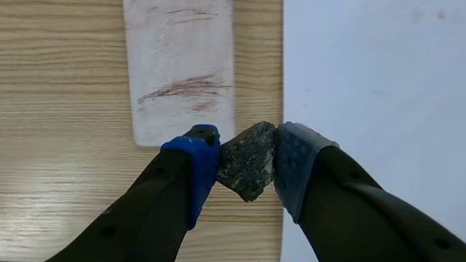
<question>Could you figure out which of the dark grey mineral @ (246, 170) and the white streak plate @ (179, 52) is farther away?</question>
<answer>the white streak plate</answer>
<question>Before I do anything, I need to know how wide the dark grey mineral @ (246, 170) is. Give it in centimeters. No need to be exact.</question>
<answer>about 2 centimeters</answer>
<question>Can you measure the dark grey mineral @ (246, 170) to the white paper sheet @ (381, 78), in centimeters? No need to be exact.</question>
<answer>about 12 centimeters</answer>
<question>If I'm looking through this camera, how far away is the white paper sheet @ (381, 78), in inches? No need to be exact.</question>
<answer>about 8 inches</answer>
